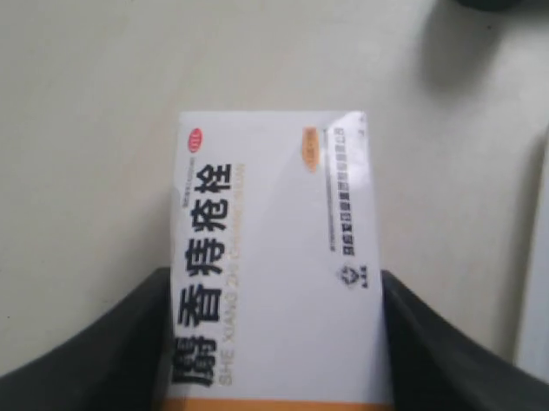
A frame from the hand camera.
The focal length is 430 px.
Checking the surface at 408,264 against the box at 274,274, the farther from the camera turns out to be the surface at 408,264.
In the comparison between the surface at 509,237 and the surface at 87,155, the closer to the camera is the surface at 509,237.
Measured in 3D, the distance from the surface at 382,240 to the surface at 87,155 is five inches.
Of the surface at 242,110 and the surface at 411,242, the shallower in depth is the surface at 411,242.
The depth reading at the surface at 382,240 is six inches.
